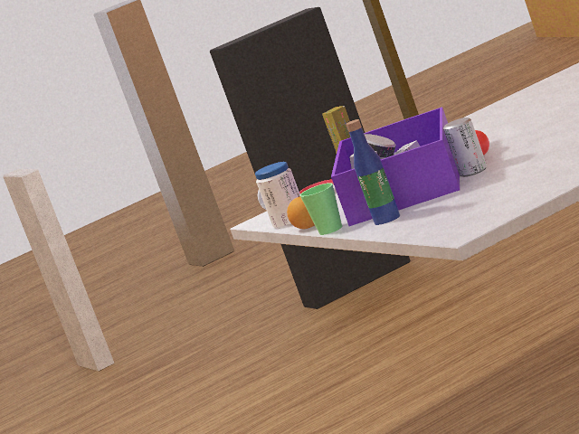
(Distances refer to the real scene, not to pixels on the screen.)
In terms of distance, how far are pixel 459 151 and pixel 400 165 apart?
165 millimetres

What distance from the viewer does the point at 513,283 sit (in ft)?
18.827

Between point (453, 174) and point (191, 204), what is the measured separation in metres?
3.144

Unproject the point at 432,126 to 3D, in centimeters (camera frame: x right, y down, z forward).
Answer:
(34.2, -21.7, 464.6)

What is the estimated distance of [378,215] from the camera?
13.923ft

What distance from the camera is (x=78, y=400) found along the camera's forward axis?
20.288 ft

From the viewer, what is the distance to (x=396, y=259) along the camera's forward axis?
20.839 ft

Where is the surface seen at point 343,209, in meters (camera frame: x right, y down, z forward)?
(0.120, -0.017, 4.328)

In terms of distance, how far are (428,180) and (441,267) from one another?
1916 mm

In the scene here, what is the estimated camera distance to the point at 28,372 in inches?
266.06

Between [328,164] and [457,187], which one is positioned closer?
[457,187]

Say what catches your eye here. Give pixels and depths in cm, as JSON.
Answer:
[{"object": "can", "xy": [465, 146], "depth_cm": 437.2}, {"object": "jar", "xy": [277, 192], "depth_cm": 452.7}]

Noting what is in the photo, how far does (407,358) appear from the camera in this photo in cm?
540.6

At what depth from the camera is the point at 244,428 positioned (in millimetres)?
5322

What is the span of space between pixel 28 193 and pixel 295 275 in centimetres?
90.4

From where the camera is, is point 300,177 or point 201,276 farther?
point 201,276

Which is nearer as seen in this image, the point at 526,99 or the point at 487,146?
the point at 487,146

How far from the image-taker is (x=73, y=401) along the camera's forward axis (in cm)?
619.2
